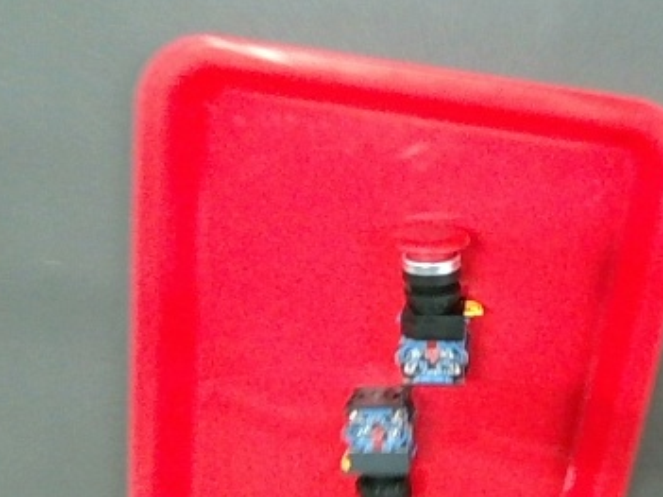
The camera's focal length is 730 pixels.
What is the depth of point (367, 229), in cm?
37.1
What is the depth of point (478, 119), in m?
0.344
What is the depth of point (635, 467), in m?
0.399
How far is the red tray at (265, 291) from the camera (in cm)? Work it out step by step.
Real size ≈ 26.7 cm
Opposite edges: (133, 321), (648, 403)
Size in pixels = √((648 - 133)² + (403 - 321)²) = 521 px
Distance = focal length × real size / size in pixels = 730 × 26.7 / 521 = 37.4 cm
